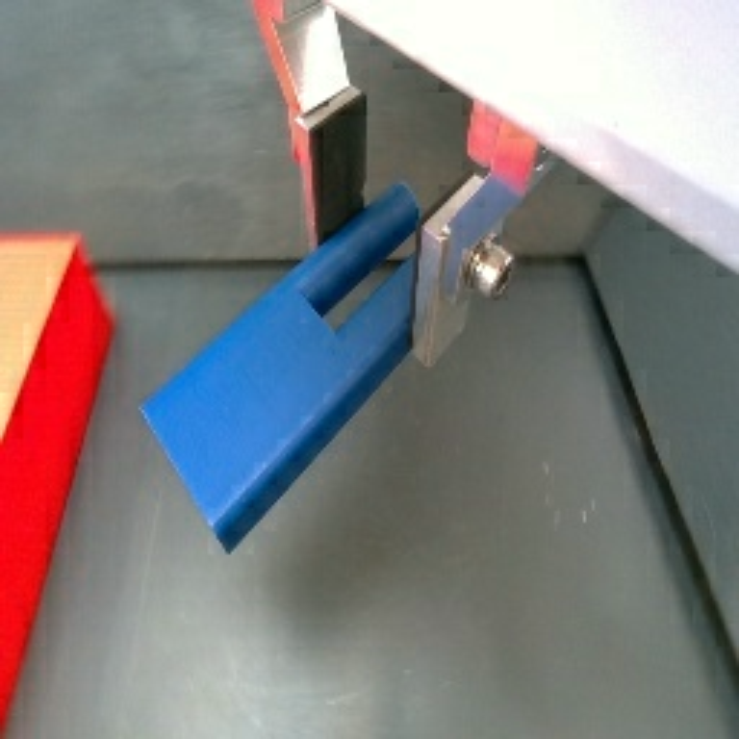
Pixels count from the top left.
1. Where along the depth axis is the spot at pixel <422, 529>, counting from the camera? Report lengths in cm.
21.4 centimetres
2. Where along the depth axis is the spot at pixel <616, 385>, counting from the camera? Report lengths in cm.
25.4 centimetres
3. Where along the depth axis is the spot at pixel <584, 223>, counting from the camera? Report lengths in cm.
28.8 centimetres
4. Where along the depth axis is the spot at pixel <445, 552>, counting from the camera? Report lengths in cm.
20.9 centimetres
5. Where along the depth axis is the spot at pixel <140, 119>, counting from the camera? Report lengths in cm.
27.3 centimetres
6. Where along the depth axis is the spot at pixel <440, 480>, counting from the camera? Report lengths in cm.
22.6 centimetres
